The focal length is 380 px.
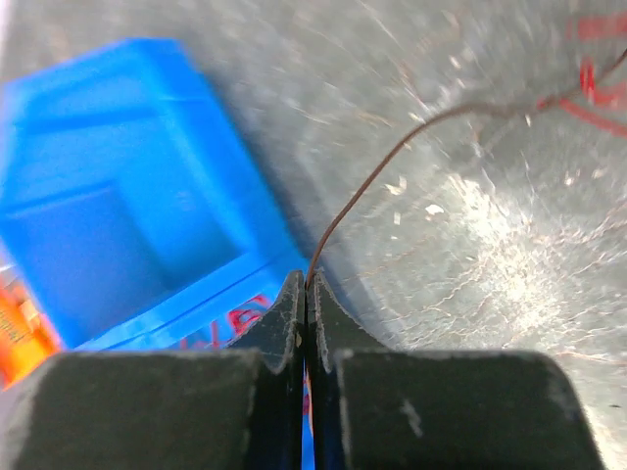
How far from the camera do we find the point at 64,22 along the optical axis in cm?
34.5

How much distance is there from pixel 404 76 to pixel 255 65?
100 mm

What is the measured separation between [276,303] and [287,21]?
180 mm

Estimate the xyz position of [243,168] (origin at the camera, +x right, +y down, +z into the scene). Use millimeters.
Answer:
(-43, -42, 240)

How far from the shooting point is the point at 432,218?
0.214 m

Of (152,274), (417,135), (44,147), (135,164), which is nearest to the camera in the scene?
(417,135)

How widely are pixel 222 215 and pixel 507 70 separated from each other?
0.540 feet

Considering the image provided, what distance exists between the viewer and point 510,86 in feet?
0.558

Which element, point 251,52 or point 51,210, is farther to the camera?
point 51,210

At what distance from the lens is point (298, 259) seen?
0.812 ft

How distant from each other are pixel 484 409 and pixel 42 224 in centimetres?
41.3

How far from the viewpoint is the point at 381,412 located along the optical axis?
0.031 meters

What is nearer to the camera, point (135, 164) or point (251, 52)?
point (251, 52)

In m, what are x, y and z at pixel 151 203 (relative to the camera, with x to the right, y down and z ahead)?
(-0.154, -0.031, 0.366)

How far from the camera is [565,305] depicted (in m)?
0.191

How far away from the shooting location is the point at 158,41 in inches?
8.94

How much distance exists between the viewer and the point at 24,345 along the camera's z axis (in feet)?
1.234

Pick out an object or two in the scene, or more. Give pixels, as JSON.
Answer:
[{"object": "dark strand", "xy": [362, 188]}]
